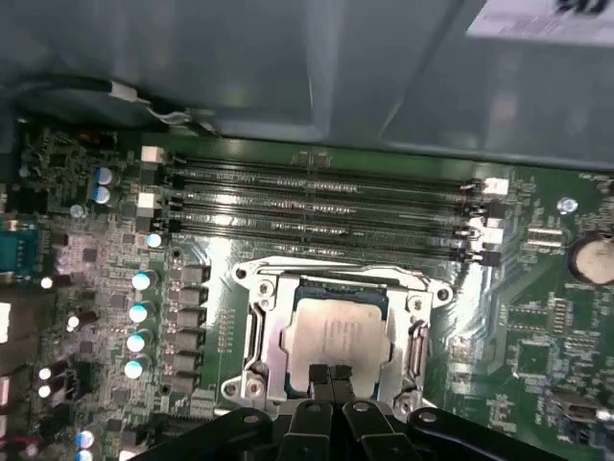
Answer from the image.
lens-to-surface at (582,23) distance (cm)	6.8
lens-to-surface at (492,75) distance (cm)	9.2
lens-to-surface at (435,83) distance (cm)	10.0
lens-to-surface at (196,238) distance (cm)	18.0
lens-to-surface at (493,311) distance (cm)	17.5
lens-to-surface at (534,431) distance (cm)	17.5
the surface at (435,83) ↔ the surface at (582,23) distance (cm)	3.6
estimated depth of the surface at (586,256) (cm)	16.8
